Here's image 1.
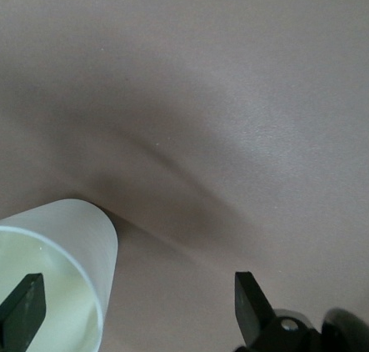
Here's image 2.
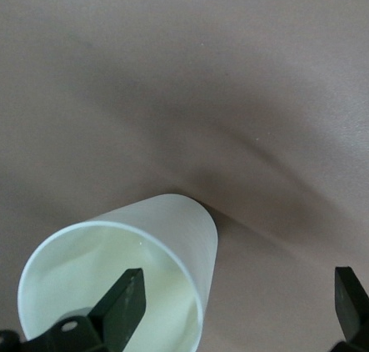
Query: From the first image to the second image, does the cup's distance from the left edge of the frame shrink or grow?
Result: grow
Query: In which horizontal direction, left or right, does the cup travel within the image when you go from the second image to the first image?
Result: left
